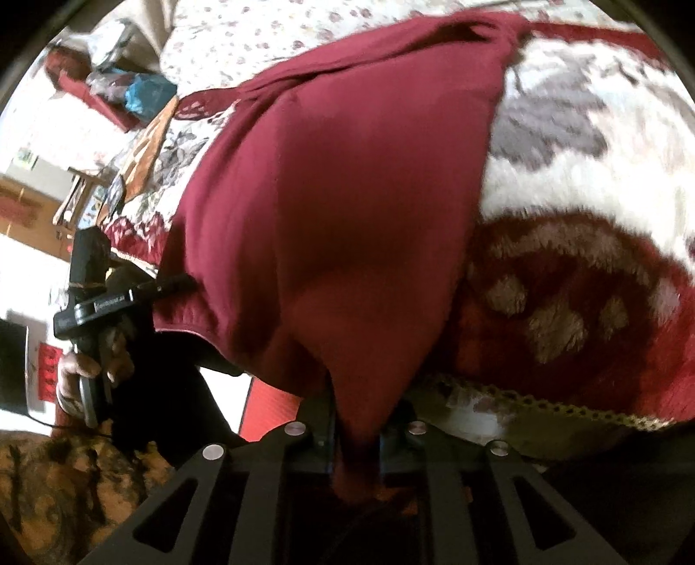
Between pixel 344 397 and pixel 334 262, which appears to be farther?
pixel 334 262

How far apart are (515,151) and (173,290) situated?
30.8 cm

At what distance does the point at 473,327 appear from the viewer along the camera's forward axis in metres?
0.116

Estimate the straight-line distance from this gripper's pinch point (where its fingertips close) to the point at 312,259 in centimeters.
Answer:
6.7

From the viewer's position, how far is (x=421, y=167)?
0.396 ft

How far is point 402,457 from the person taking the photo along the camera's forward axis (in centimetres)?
6.9

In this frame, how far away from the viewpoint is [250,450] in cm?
6.8

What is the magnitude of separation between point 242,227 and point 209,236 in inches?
2.24

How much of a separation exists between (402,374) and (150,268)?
0.505 m

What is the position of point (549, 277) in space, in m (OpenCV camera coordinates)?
(0.087, -0.013, 0.092)

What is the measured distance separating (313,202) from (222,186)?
5.82 inches

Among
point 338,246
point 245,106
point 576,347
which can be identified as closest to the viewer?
point 576,347

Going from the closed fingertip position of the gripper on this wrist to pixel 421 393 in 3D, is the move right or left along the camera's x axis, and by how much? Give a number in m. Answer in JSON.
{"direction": "right", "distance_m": 0.040}

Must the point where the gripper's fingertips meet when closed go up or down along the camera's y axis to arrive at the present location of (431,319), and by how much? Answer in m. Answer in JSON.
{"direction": "up", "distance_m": 0.032}

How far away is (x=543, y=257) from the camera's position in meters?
0.093

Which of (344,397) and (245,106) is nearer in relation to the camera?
(344,397)

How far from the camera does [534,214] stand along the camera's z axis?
0.097 metres

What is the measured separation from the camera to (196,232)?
0.792 feet

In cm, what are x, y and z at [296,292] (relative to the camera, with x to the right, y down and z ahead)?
(-2.9, -0.9, 14.6)

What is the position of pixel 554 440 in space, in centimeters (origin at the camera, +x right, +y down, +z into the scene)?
(10.0, 6.4, 9.0)

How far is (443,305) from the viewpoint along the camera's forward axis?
11.1cm

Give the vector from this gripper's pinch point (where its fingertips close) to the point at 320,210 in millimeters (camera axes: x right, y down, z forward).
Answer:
(-17, -91, 14)

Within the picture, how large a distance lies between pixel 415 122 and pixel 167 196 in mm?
421

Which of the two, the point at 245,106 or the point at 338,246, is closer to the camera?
the point at 338,246

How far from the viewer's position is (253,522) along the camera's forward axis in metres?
0.042

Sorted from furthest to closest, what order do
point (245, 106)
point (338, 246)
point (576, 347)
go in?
point (245, 106), point (338, 246), point (576, 347)
